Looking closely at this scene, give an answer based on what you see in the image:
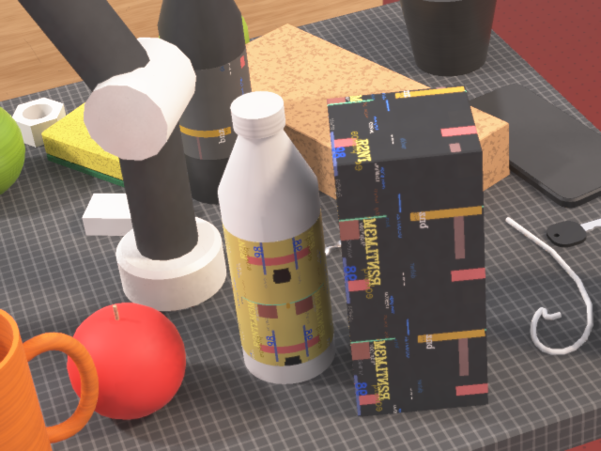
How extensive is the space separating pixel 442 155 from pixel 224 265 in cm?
26.6

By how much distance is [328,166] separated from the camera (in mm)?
1014

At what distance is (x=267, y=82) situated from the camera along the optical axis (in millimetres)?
1085

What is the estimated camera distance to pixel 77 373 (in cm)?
82.6

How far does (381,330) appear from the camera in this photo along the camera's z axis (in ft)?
2.621

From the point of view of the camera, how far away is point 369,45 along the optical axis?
1.214m

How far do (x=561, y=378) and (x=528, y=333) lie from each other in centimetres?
4.6

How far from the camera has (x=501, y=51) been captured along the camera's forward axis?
1183 millimetres

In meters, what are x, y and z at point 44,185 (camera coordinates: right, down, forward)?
(-0.199, -0.031, 1.081)

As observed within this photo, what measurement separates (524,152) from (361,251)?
0.313m

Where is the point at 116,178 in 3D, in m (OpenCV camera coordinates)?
(-0.141, -0.036, 1.068)

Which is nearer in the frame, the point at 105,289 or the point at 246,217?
the point at 246,217

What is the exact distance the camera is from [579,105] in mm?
2389

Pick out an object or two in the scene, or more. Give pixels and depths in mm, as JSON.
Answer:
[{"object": "key", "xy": [570, 232], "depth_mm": 963}, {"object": "bottle", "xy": [275, 247], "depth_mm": 807}]

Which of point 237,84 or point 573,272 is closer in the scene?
point 573,272

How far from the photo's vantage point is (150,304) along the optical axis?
0.933 meters

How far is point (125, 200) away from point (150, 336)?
0.220 metres

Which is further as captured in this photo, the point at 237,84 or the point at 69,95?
the point at 69,95
